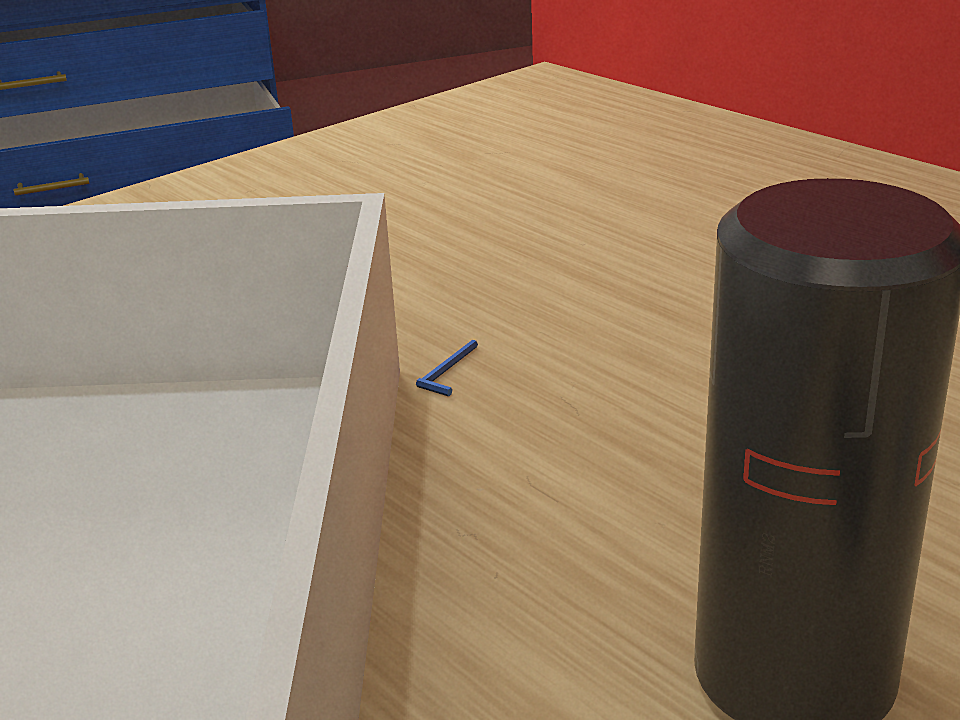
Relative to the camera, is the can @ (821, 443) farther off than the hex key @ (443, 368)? No
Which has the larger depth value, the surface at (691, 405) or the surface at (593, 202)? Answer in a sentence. In this photo, of the surface at (691, 405) and the surface at (593, 202), the more distant one is the surface at (593, 202).
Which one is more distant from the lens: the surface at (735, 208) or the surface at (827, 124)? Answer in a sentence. Ranking the surface at (735, 208) and the surface at (827, 124) by depth, the farther comes out as the surface at (827, 124).
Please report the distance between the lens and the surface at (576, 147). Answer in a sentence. From where the picture was taken, the surface at (576, 147) is about 27.7 inches away.
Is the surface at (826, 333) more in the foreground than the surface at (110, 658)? Yes
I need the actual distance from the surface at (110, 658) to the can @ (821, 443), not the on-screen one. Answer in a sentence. The 3D distance between the surface at (110, 658) and the can @ (821, 443) comes to 8.1 inches.
